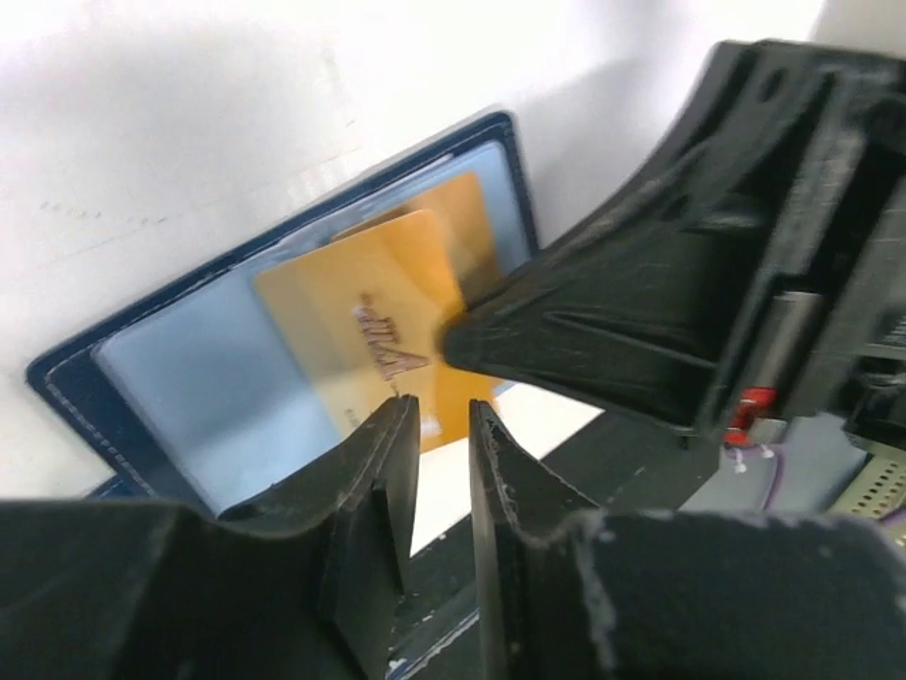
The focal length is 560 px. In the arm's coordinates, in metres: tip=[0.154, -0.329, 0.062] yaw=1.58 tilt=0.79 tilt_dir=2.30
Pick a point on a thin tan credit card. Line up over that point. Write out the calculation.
Thin tan credit card: pixel (360, 308)
Going straight down, the gripper lands at: (374, 356)
Error right in the picture ≈ -0.003 m
Error up in the picture ≈ 0.016 m
Picture right, in the arm's axes = (cos(yaw), sin(yaw)) = (cos(1.58), sin(1.58)) = (-0.009, 1.000)
Picture up, in the arm's axes = (-sin(yaw), cos(yaw)) = (-1.000, -0.009)
Move = error right × picture right + error up × picture up = -0.003 × (-0.009, 1.000) + 0.016 × (-1.000, -0.009) = (-0.016, -0.003) m
Target = tip + move = (0.154, -0.329) + (-0.016, -0.003) = (0.138, -0.332) m
Length of the move = √((-0.016)² + (-0.003)²) = 0.016 m
Lined up already (within 0.02 m)? 0.016 < 0.02, so yes
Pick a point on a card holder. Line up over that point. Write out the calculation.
Card holder: pixel (184, 388)
Going straight down, the gripper lands at: (374, 356)
Error right in the picture ≈ -0.054 m
Error up in the picture ≈ 0.001 m
Picture right, in the arm's axes = (cos(yaw), sin(yaw)) = (cos(1.58), sin(1.58)) = (-0.009, 1.000)
Picture up, in the arm's axes = (-sin(yaw), cos(yaw)) = (-1.000, -0.009)
Move = error right × picture right + error up × picture up = -0.054 × (-0.009, 1.000) + 0.001 × (-1.000, -0.009) = (-0.001, -0.054) m
Target = tip + move = (0.154, -0.329) + (-0.001, -0.054) = (0.153, -0.383) m
Length of the move = √((-0.001)² + (-0.054)²) = 0.054 m
Lined up already (within 0.02 m)? 0.054 ≥ 0.02, so no
